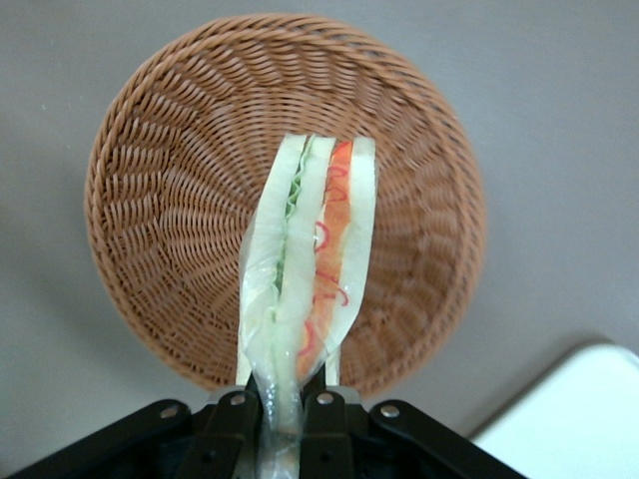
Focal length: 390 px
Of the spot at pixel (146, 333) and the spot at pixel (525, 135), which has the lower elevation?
The one that's lower is the spot at pixel (525, 135).
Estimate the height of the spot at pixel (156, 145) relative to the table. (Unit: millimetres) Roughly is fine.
Relative to the table, the height of the spot at pixel (156, 145) is 25 mm.
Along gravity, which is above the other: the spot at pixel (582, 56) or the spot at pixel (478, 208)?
Of the spot at pixel (582, 56) and the spot at pixel (478, 208), the spot at pixel (478, 208) is higher.
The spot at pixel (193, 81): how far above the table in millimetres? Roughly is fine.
Measured up from the table, the spot at pixel (193, 81) is at 38 mm.
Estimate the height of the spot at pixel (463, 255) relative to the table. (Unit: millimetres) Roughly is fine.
Measured up from the table, the spot at pixel (463, 255) is at 58 mm.
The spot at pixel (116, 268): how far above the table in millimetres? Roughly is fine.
The spot at pixel (116, 268) is 49 mm above the table.
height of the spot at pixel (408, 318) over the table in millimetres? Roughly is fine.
Measured up from the table, the spot at pixel (408, 318) is at 34 mm.
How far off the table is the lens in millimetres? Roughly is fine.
The lens's height over the table is 320 mm.
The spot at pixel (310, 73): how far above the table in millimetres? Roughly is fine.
The spot at pixel (310, 73) is 29 mm above the table.
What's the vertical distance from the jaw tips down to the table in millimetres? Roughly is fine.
The tool tip's height over the table is 178 mm.
